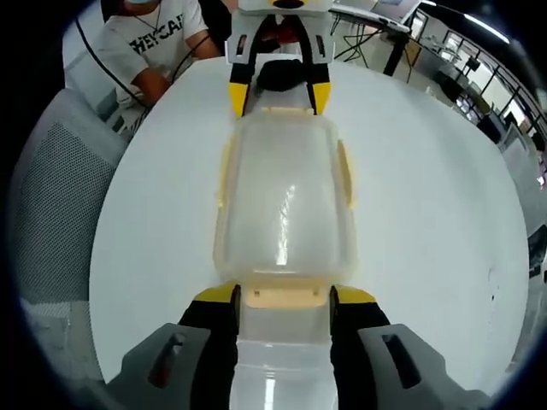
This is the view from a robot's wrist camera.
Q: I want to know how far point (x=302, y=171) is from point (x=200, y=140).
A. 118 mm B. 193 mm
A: A
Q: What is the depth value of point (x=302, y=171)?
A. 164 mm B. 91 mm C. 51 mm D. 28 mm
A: A
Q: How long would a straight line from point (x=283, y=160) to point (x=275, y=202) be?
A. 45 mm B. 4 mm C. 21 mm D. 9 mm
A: A
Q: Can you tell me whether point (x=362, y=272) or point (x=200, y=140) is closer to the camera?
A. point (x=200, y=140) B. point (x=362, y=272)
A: B
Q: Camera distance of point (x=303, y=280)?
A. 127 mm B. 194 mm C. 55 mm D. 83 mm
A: A
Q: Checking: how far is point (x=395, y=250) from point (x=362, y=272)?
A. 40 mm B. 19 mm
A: A
